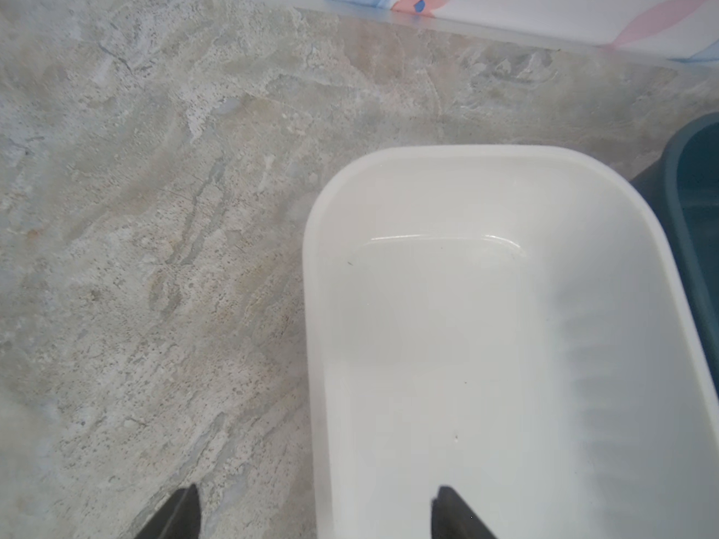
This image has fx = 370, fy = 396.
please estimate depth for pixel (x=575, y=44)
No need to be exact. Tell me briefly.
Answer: About 0.33 meters from the camera.
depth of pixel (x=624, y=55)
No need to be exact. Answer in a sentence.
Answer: It's roughly 0.32 meters from the lens.
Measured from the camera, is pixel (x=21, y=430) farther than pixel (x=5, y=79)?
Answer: Nope.
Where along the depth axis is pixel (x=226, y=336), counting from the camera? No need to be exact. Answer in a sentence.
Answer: Pixel (x=226, y=336) sits about 0.20 meters away.
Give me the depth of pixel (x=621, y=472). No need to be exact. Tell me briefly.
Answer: Roughly 0.19 meters.
